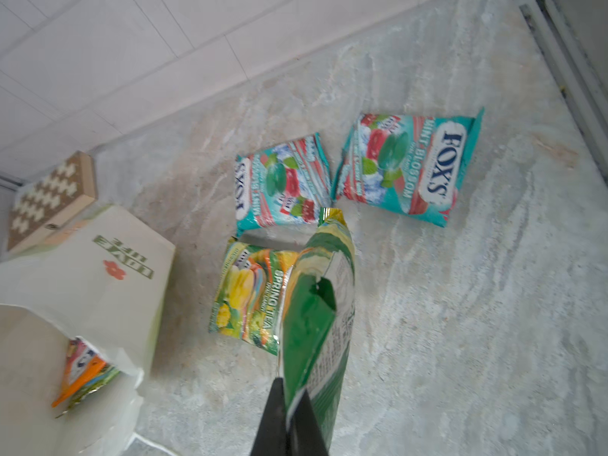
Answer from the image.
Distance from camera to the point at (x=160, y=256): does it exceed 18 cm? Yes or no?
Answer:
Yes
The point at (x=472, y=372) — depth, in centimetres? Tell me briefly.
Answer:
Measured from the camera, the point at (x=472, y=372) is 26.7 cm away.
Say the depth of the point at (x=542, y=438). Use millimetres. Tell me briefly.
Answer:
The point at (x=542, y=438) has a depth from the camera of 240 mm.
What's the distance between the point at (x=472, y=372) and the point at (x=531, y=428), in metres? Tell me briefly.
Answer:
The point at (x=472, y=372) and the point at (x=531, y=428) are 0.059 m apart.
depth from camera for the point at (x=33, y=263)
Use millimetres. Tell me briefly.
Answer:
The camera is separated from the point at (x=33, y=263) by 204 mm.
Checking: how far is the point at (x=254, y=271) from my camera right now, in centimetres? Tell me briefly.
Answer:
The point at (x=254, y=271) is at a depth of 33.6 cm.
